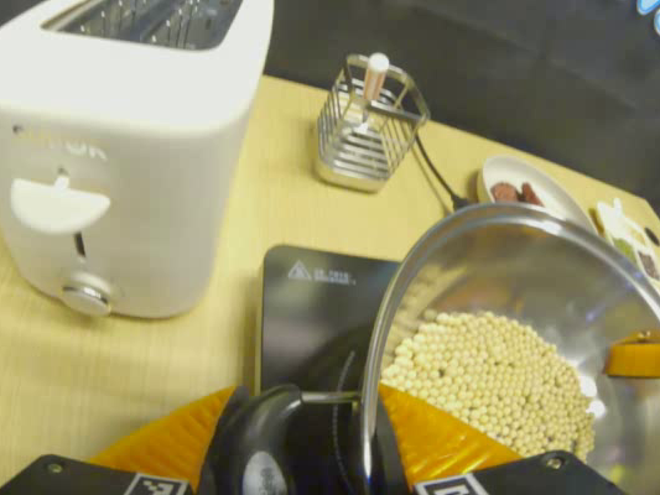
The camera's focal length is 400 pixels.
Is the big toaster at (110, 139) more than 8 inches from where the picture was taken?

no

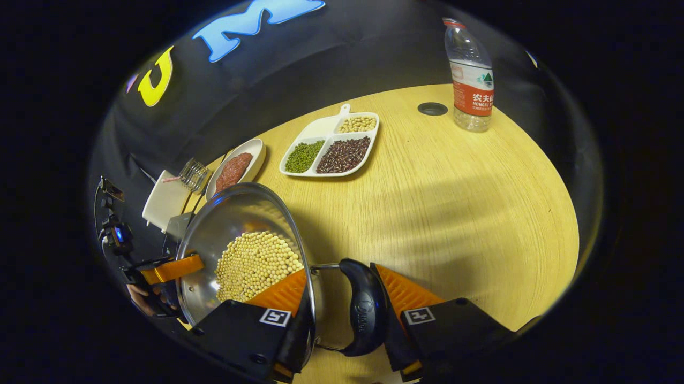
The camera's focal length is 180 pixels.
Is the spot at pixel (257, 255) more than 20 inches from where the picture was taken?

no

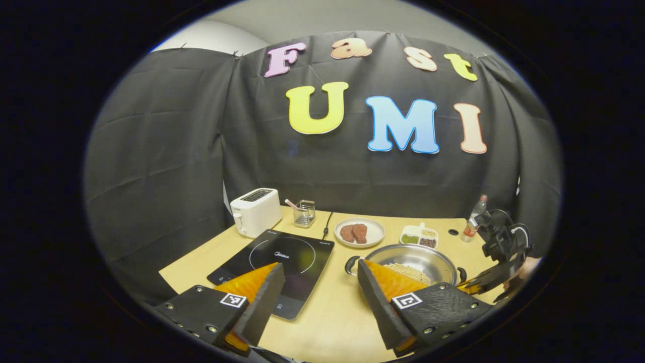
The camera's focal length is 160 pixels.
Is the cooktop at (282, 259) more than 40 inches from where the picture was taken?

no

